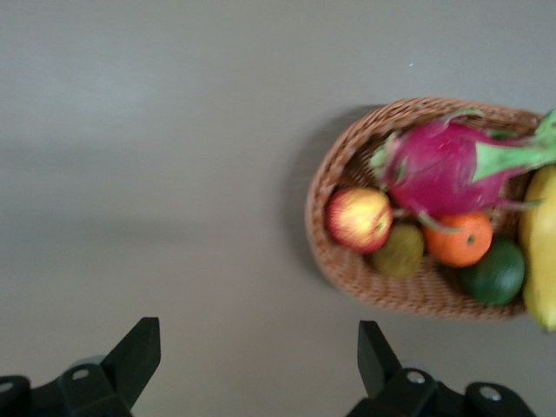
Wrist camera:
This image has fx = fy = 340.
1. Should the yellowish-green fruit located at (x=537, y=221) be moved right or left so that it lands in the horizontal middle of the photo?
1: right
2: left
2
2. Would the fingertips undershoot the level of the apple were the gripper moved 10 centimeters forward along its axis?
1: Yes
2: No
1
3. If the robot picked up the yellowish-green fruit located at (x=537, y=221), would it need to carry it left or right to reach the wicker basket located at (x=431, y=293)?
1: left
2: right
1
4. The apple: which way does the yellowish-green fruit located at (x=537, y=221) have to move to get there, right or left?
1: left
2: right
1
